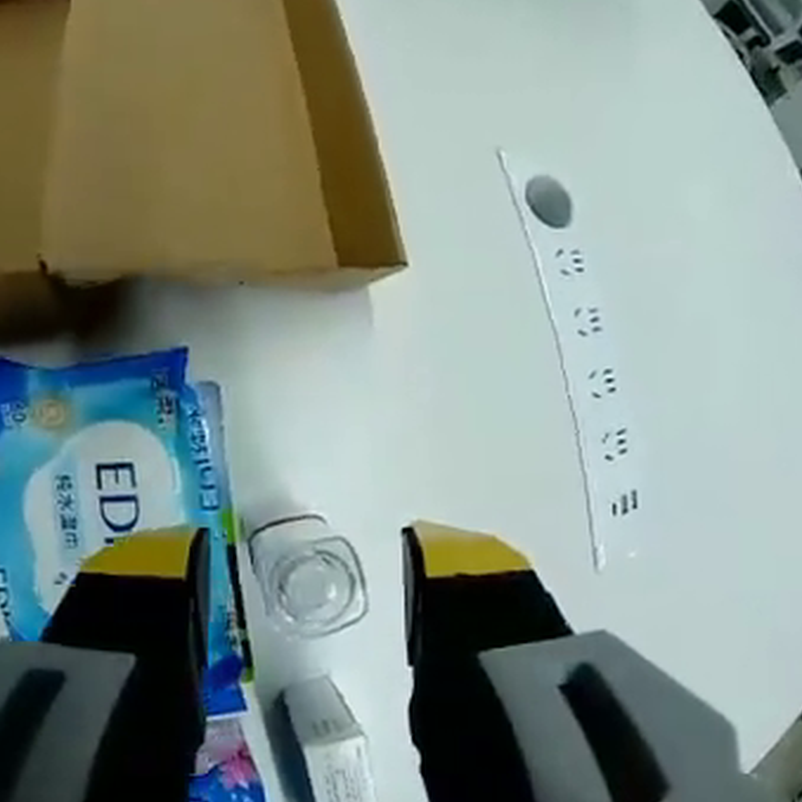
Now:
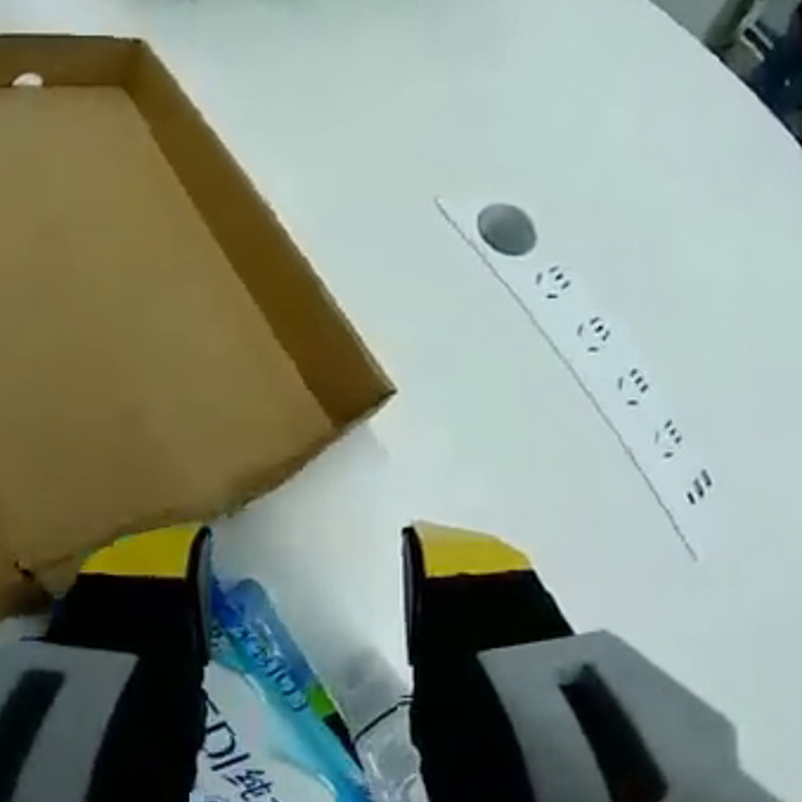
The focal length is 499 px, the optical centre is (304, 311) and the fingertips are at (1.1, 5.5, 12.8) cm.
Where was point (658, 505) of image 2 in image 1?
[584, 496]
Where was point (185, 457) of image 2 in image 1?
[205, 237]
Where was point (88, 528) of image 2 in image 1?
[111, 255]
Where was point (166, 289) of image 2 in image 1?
[250, 113]
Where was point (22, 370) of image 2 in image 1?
[113, 118]
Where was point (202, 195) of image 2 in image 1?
[305, 56]
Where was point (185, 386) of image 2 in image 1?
[236, 188]
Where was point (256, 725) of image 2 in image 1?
[164, 511]
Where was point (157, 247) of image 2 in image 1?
[255, 80]
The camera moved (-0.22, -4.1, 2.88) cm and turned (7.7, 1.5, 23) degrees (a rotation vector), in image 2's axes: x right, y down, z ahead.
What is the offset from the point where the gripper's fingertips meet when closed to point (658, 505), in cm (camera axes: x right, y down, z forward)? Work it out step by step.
Same point in image 1: (584, 496)
Lens distortion: too large to triangulate
Depth: about 22.1 cm
Right of the camera: about 20.7 cm
Down from the camera: about 11.4 cm
Offset = (right, down, depth) - fingertips = (20.7, 11.4, 22.1) - (1.1, 5.5, 12.8) = (19.6, 5.9, 9.3) cm
Is that point where the fingertips would close? no
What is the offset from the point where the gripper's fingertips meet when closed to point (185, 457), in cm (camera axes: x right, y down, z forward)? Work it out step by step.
Same point in image 1: (205, 237)
Lens distortion: too large to triangulate
Depth: about 18.6 cm
Right of the camera: about -4.7 cm
Down from the camera: about 5.8 cm
Offset = (right, down, depth) - fingertips = (-4.7, 5.8, 18.6) - (1.1, 5.5, 12.8) = (-5.8, 0.3, 5.8) cm
Is that point where the fingertips would close? no
